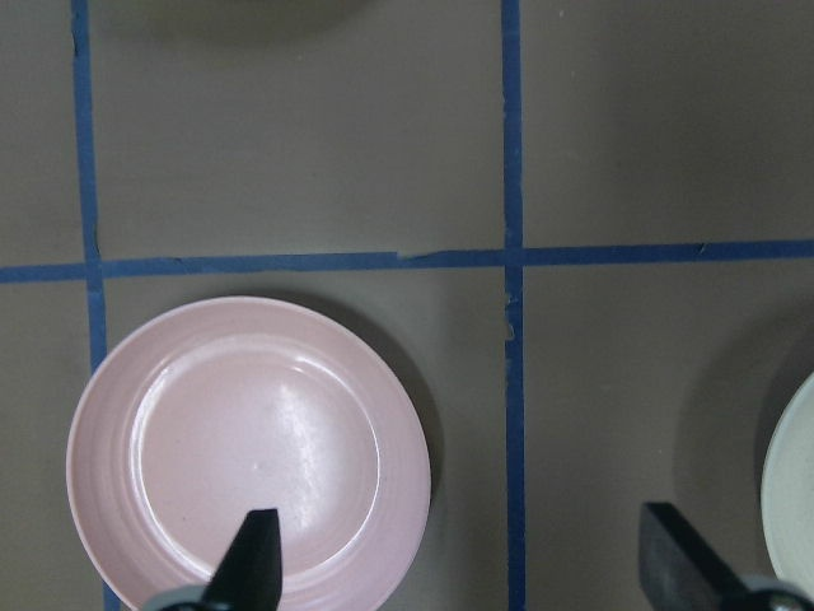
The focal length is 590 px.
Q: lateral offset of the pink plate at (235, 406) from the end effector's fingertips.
113 millimeters to the left
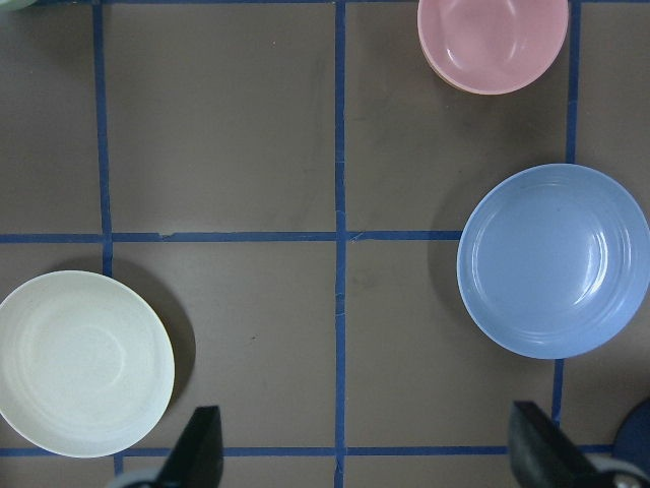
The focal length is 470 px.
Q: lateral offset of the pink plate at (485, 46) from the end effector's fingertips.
145 millimeters to the right
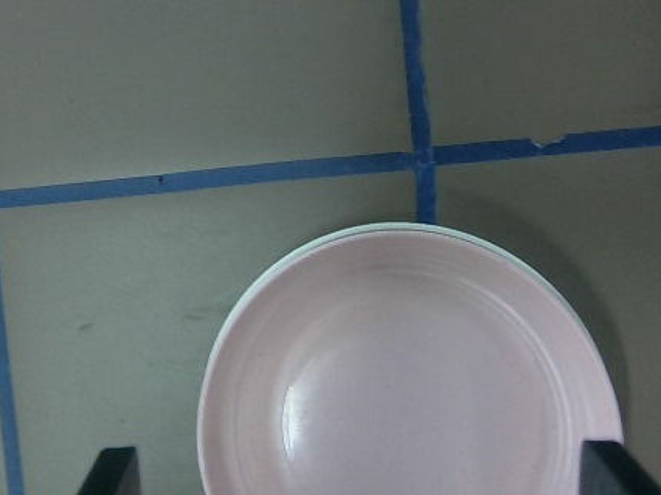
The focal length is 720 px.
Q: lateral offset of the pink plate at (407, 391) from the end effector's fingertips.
43 millimeters to the right
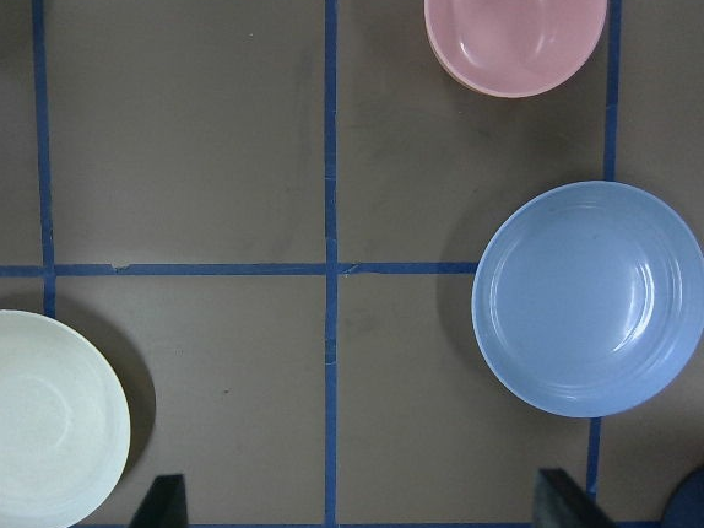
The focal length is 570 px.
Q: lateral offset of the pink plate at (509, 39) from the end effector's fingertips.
148 millimeters to the right
